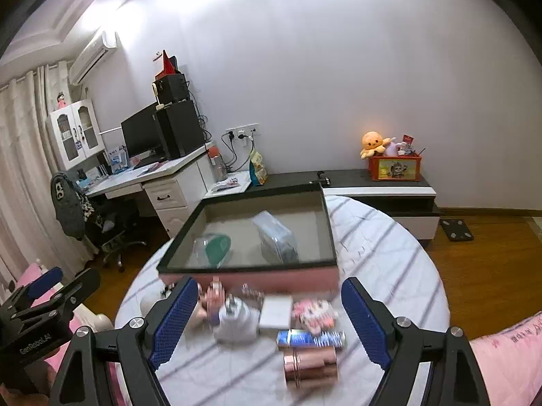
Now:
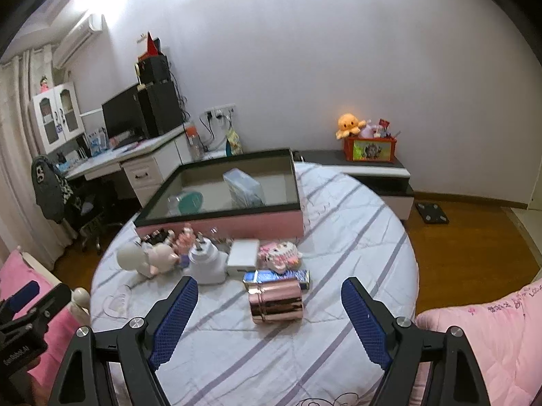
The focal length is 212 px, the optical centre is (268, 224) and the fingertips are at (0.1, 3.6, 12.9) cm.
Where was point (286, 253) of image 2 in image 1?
[322, 315]
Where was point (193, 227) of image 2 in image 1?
[222, 282]
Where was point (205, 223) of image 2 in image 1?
[235, 278]
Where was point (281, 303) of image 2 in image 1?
[316, 370]
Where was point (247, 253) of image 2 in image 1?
[280, 312]
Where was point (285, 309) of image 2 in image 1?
[320, 374]
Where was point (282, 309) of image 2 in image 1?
[317, 374]
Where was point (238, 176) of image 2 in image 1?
[267, 221]
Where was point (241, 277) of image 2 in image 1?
[274, 336]
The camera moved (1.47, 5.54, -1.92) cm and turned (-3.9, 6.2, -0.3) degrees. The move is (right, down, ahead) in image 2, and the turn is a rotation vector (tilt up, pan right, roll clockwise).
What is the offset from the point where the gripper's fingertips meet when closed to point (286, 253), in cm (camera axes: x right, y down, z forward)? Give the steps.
Same point in image 1: (322, 315)
Lens distortion: too large to triangulate
Depth by eye ≈ 25.7 cm
Right of the camera = (x − centre x) × depth / focal length = (286 − 268) × 25.7 / 212 = 2.2 cm
Down from the camera = (y − centre y) × depth / focal length = (253 − 224) × 25.7 / 212 = 3.5 cm
Offset = (right, down, depth) − fingertips = (2.2, 3.5, 25.7) − (0.1, 3.6, 12.9) = (2.1, -0.1, 12.8) cm
Between the fingers? no
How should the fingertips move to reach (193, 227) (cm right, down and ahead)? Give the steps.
Same point in image 1: (222, 282)
Lens distortion: small
Without the rotation = (222, 282) rotated by (3.9, -6.2, 0.3) degrees = (198, 268)
Parallax in y = 268 − 227 = 41 px
Pixels from centre = 268 − 224 = 44 px
Depth = (focal length × move down − pixels from centre × move ahead) / parallax = (212 × 5.54 − 44 × (-1.92)) / 41 = (1174.48 − (-84.48)) / 41 = 1258.96 / 41 = 30.7 cm
Right of the camera ≈ -11.4 cm
Down from the camera ≈ 0.5 cm
Offset = (right, down, depth) − fingertips = (-11.4, 0.5, 30.7) − (0.1, 3.6, 12.9) = (-11.5, -3.1, 17.8) cm
Between the fingers? no
